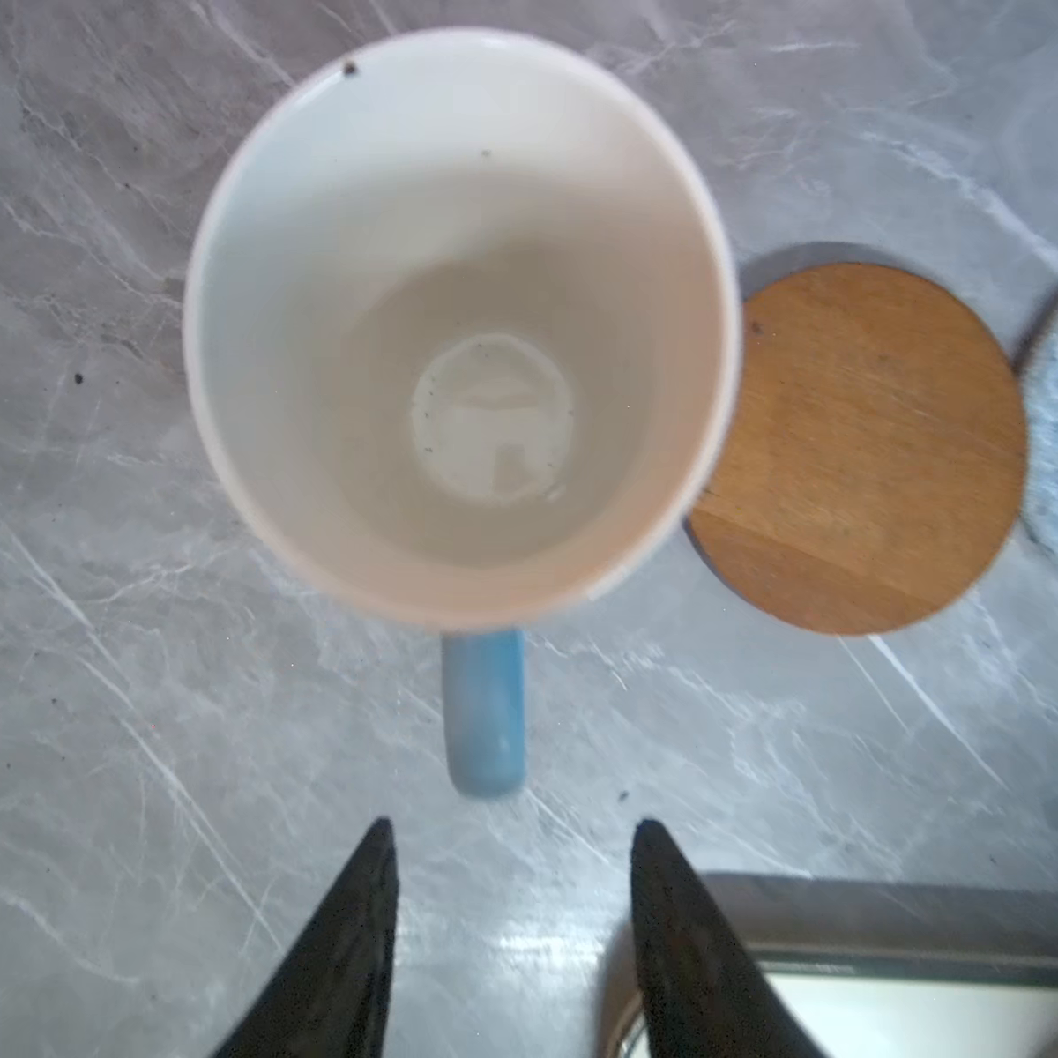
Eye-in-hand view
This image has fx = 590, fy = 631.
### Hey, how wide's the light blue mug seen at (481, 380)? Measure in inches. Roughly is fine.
That'd be about 3 in.

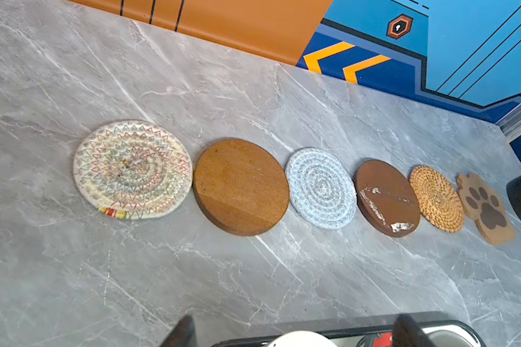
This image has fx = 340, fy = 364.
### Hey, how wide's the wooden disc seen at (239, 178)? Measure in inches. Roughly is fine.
That'd be about 4 in.

